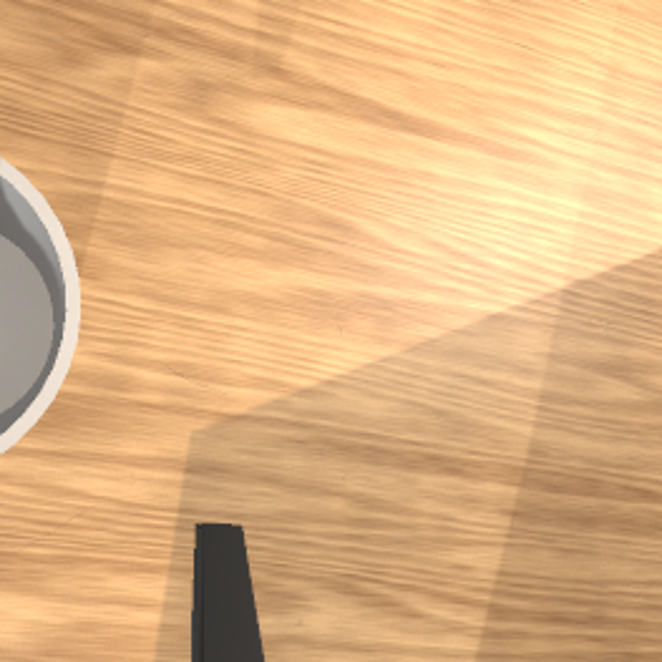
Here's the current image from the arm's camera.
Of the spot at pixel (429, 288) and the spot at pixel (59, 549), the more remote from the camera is the spot at pixel (429, 288).
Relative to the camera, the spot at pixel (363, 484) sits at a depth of 24.0 centimeters.
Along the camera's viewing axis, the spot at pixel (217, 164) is 21.9 centimeters out.
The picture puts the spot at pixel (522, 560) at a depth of 26.9 centimeters.
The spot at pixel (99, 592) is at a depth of 19.5 centimeters.
